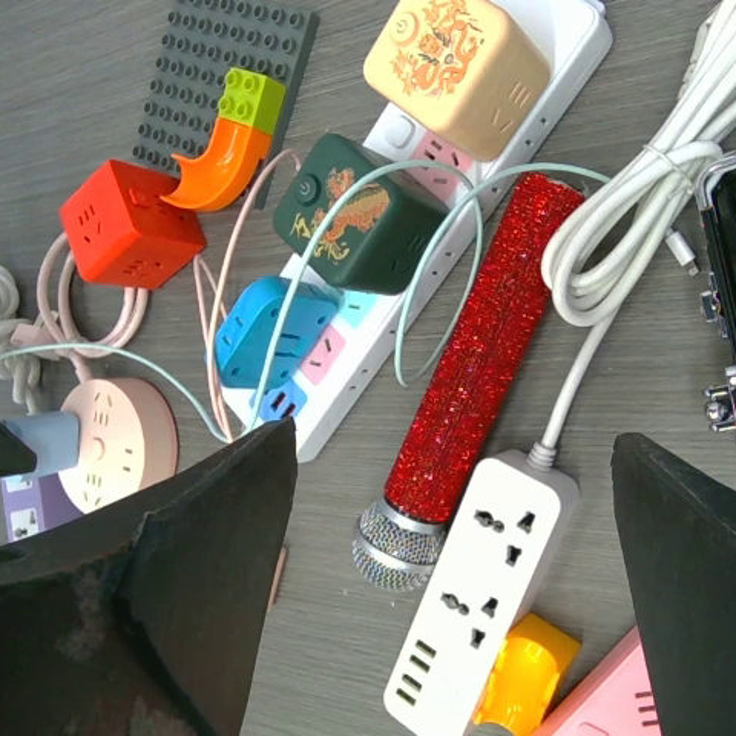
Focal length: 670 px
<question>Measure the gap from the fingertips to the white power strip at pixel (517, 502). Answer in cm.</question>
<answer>Around 18.9 cm</answer>
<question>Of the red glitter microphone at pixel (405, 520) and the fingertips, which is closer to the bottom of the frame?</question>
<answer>The red glitter microphone at pixel (405, 520)</answer>
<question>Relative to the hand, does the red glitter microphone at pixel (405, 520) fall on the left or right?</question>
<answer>Left</answer>
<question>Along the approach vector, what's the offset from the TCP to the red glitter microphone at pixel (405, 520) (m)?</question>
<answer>Around 0.076 m</answer>
